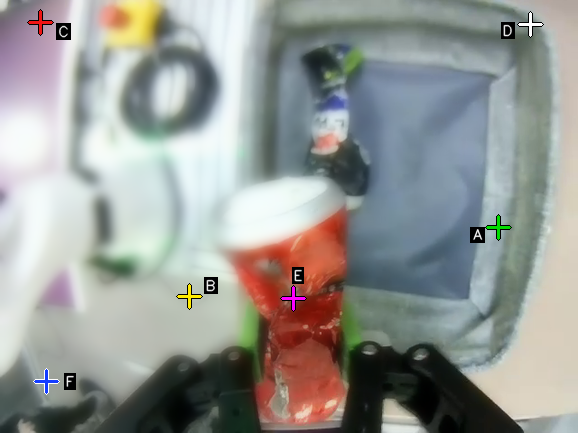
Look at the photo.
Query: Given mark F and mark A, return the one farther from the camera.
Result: mark F
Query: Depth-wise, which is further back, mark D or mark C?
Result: mark C
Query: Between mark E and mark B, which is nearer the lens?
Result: mark E
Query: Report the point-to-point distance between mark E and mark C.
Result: 683 mm
